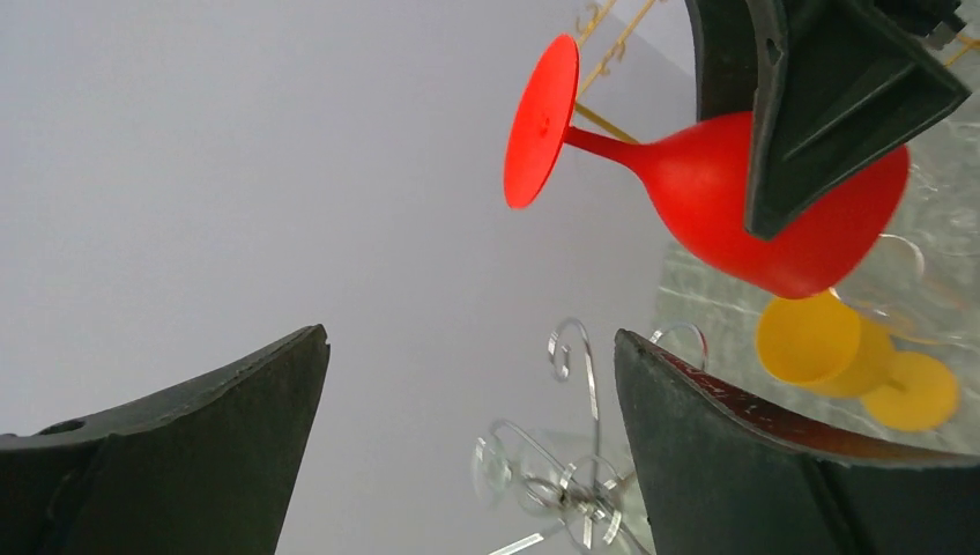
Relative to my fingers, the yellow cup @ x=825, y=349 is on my right.
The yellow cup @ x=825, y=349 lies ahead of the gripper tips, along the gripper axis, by 156 millimeters.
